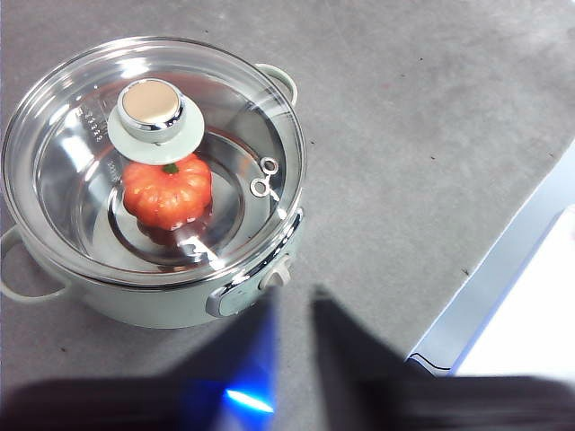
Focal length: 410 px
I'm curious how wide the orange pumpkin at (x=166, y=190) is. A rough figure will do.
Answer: 5cm
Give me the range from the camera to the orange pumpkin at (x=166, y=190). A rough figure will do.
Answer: 36cm
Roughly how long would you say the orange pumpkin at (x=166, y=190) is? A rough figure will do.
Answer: 8cm
